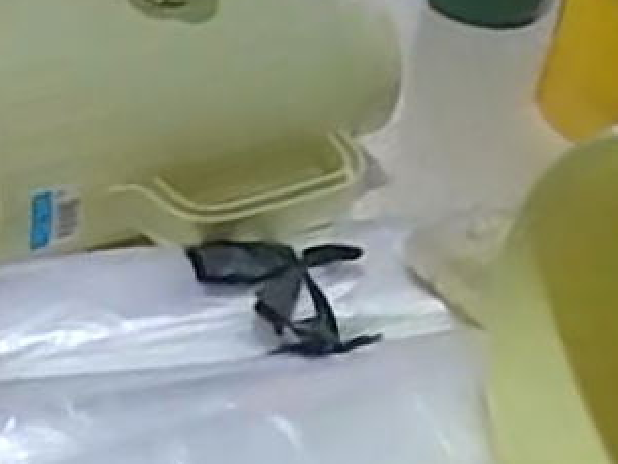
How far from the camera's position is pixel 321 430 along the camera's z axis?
48.0 cm

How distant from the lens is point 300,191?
1.987 ft

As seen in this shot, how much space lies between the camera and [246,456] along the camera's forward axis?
0.463 m

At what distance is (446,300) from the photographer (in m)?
0.587

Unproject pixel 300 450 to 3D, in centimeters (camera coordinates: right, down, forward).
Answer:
(-0.3, 8.0, 47.2)

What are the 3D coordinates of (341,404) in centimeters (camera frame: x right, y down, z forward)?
(1.2, 6.6, 49.7)

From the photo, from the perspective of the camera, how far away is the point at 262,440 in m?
0.470

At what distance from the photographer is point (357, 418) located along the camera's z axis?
49.0 centimetres

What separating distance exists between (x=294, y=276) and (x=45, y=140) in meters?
0.129

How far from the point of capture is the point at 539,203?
48.3 cm

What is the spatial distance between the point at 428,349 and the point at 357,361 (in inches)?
1.57

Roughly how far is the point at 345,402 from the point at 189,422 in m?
0.063

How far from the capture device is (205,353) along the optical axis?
518 millimetres

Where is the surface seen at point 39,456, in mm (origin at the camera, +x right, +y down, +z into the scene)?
(-94, 79, 444)

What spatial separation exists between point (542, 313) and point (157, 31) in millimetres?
223

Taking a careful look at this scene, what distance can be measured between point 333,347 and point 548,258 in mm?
99

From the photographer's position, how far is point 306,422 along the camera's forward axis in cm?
48.1
